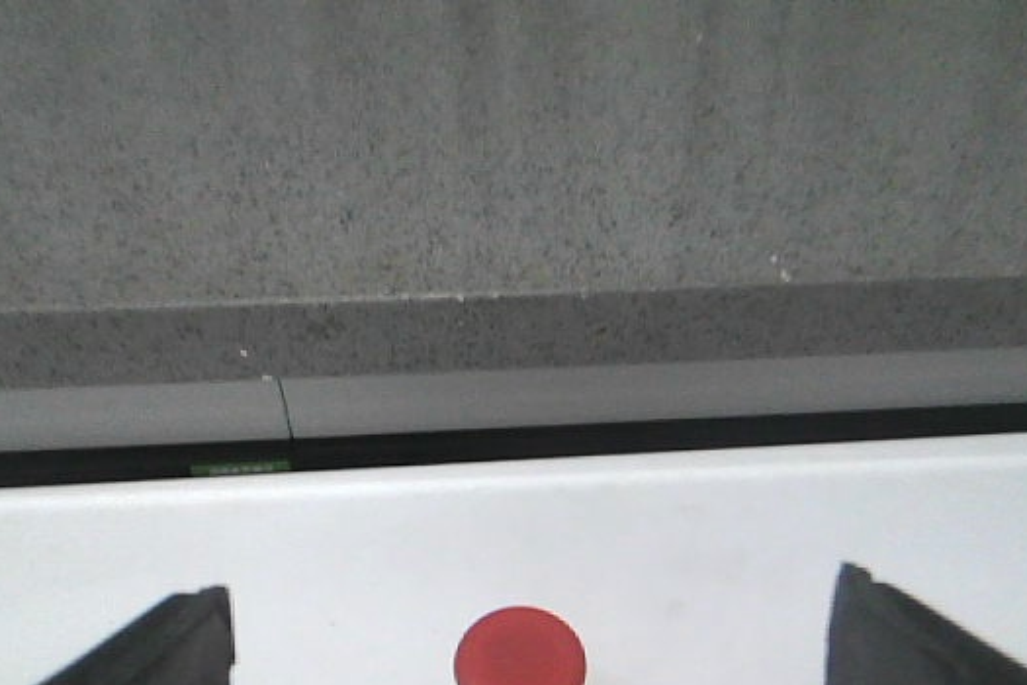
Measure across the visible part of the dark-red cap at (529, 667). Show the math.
Real span ≈ 3.8 cm
Endpoints: (454, 667), (585, 667)
Span in pixels = 585 - 454 = 131 px
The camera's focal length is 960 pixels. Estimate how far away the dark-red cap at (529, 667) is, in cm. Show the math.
Depth = focal length * real span / span in pixels = 960 * 3.8 / 131 = 27.8 cm
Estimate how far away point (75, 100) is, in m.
0.487
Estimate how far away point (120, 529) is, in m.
0.408
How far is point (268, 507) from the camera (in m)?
0.418
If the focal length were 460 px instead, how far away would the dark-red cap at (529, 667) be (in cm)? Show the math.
Depth = focal length * real span / span in pixels = 460 * 3.8 / 131 = 13.3 cm
